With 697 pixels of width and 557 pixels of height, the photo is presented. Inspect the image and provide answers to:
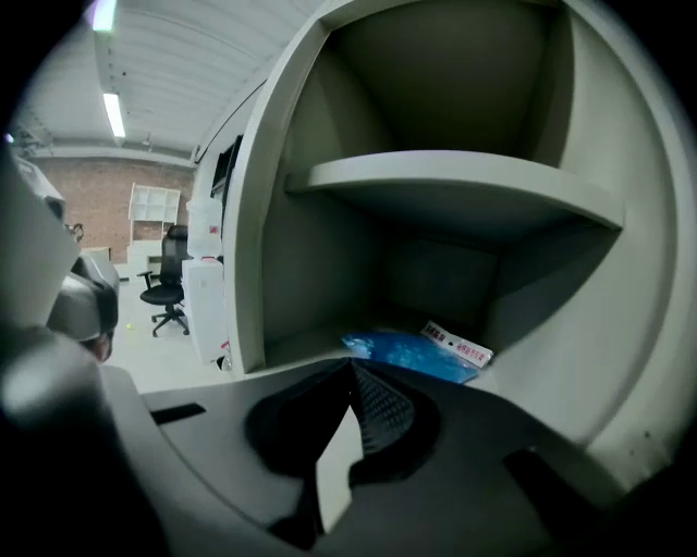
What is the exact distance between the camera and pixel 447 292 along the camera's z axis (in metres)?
0.401

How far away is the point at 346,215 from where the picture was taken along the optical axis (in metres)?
0.271

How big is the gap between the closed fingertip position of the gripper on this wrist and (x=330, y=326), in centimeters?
17.9

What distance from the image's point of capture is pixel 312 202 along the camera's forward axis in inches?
7.85

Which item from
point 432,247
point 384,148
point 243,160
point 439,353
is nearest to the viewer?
point 243,160

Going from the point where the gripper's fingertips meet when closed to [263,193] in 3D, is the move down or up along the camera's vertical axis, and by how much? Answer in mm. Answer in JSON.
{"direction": "up", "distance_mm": 123}

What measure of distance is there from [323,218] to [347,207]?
0.064m

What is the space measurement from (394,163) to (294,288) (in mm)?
181

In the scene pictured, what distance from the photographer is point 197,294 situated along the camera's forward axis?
95.2cm

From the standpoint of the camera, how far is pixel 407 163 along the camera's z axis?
0.310 ft

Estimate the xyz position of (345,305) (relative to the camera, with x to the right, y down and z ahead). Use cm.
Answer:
(-1.3, 5.7, 34.1)

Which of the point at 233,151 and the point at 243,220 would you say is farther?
the point at 233,151

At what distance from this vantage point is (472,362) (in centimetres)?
19.9

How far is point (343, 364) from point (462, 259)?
41.2 cm

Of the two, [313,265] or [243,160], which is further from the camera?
[313,265]

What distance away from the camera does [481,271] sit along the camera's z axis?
349 mm

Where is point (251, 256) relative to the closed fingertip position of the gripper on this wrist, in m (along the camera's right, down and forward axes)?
(-0.077, -0.071, 0.018)

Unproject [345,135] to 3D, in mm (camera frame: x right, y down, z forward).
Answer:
(-9, -203, 192)

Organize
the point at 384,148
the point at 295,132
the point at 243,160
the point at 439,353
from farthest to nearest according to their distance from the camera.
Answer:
the point at 384,148
the point at 439,353
the point at 295,132
the point at 243,160

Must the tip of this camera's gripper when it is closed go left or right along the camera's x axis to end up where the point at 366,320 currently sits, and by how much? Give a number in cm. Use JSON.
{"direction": "right", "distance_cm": 3.8}

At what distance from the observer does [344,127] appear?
183 mm

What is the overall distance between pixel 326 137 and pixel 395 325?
1.129 feet

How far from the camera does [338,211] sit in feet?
0.815

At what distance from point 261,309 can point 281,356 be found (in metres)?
0.074

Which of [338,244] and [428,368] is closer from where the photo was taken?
[428,368]

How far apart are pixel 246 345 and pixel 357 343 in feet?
0.416

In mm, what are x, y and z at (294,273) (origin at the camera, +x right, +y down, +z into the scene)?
(-74, -6, 206)
